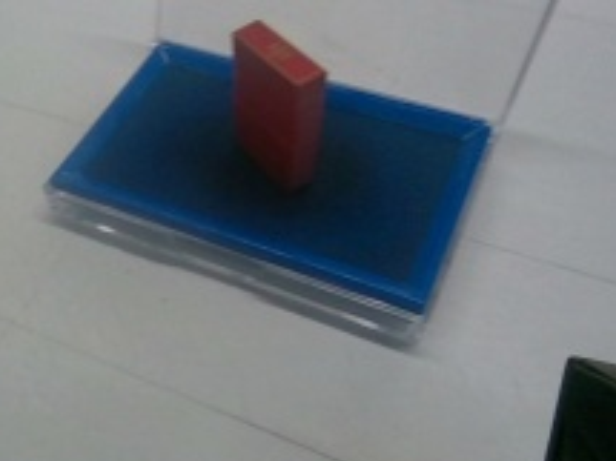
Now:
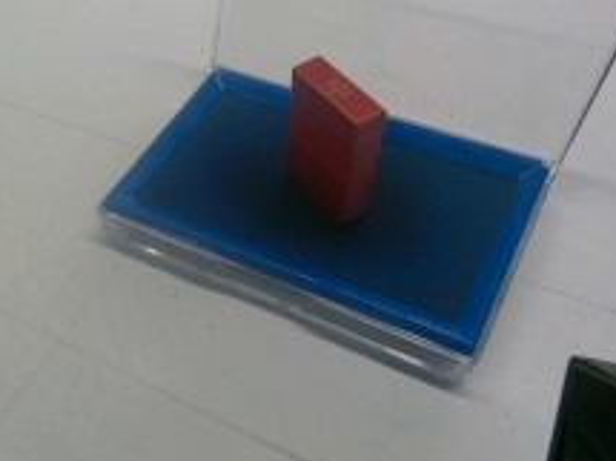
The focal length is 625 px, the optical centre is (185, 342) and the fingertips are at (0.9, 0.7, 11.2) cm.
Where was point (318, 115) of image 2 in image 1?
[260, 80]
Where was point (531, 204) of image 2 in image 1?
[475, 164]
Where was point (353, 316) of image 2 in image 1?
[306, 282]
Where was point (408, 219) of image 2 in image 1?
[355, 183]
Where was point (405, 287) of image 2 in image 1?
[356, 251]
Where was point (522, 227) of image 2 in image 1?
[467, 187]
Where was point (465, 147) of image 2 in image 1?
[408, 110]
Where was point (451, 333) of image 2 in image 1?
[402, 293]
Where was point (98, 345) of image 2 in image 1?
[51, 324]
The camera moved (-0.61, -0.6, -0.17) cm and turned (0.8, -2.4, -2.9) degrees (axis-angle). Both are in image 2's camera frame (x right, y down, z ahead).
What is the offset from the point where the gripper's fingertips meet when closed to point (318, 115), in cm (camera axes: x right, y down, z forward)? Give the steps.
Match in image 1: (260, 80)
Lens distortion: small
Without the rotation = (260, 80) rotated by (-0.8, 2.4, 2.9) degrees = (299, 93)
Shift in y = 93 − 115 = -22 px
Pixels from centre = 93 − 342 = -249 px
Depth = (focal length × move down − pixels from centre × move ahead) / shift = (625 × (-0.6) − (-249) × (-0.17)) / (-22) = (-375 − 42.33) / (-22) = -417.33 / (-22) = 19.0 cm
Right of the camera = (x − centre x) × depth / focal length = (318 − 185) × 19.0 / 625 = 4.0 cm
Down from the camera = (y − centre y) × depth / focal length = (115 − 342) × 19.0 / 625 = -6.9 cm
Offset = (right, down, depth) − fingertips = (4.0, -6.9, 19.0) − (0.9, 0.7, 11.2) = (3.1, -7.6, 7.8) cm
Between the fingers? no
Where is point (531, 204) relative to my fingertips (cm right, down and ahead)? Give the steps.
Match in image 1: (475, 164)
Lens distortion: small, but the shift is too small to rely on once the turn is undone
Depth ≈ 20.4 cm
Right of the camera = (x − centre x) × depth / focal length = (531 − 185) × 20.4 / 625 = 11.3 cm
Down from the camera = (y − centre y) × depth / focal length = (204 − 342) × 20.4 / 625 = -4.5 cm
Offset = (right, down, depth) − fingertips = (11.3, -4.5, 20.4) − (0.9, 0.7, 11.2) = (10.4, -5.2, 9.2) cm
Between the fingers? no
